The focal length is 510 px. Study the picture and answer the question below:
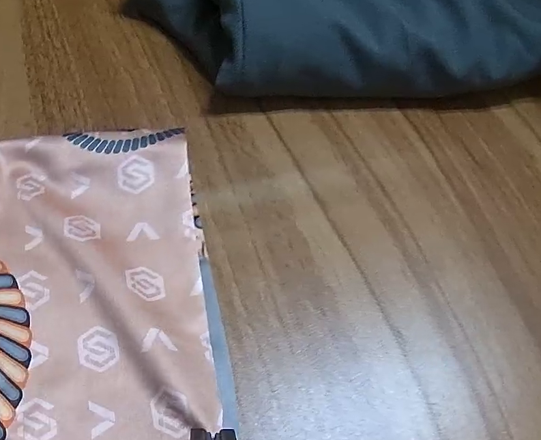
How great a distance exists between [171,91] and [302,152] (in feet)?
0.264

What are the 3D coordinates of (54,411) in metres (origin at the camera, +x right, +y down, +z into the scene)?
(-0.078, 0.068, 0.164)

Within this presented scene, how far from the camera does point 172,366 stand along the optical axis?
0.594 feet

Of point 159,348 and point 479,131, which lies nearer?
point 159,348

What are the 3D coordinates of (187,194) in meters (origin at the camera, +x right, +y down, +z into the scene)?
(-0.037, -0.012, 0.227)

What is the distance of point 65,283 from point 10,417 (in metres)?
0.059

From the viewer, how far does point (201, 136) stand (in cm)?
25.6

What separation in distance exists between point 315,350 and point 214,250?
0.060 m

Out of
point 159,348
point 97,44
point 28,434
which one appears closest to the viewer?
point 28,434

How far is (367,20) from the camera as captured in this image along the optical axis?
27.0 centimetres

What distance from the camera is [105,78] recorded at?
0.276 m

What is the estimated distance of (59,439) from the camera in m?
0.158

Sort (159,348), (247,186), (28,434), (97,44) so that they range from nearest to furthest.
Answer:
(28,434)
(159,348)
(247,186)
(97,44)

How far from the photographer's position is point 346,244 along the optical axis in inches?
8.98

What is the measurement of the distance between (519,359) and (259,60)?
0.620ft

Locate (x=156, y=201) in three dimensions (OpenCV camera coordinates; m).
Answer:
(-0.050, -0.009, 0.224)

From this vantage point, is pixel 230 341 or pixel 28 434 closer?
pixel 28 434

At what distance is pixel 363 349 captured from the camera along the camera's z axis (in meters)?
0.198

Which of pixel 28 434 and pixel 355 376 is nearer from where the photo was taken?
pixel 28 434

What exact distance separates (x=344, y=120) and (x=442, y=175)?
0.199ft

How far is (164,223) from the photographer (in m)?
0.218

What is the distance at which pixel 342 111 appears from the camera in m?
0.283

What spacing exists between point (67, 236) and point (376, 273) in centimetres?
13.6
